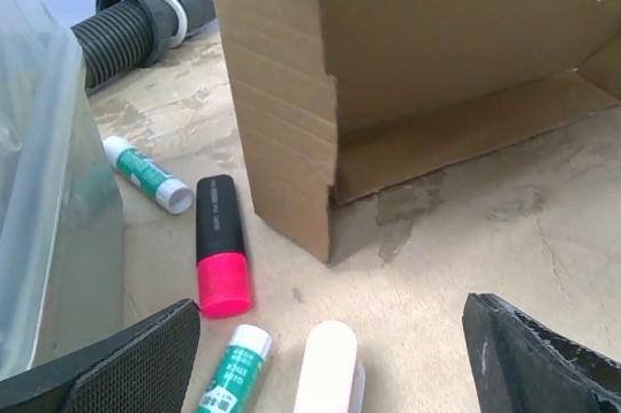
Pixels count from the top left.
Operator: left or right for the black ribbed hose @ column 139, row 17
Robot: left
Operator: Should the end effector go left or right so it's aligned with the glue stick @ column 219, row 408?
Robot: left
Operator: Please estimate how far the black ribbed hose @ column 139, row 17 lies ahead of the gripper tips along its pointing axis. (in metres)
Robot: 0.325 metres
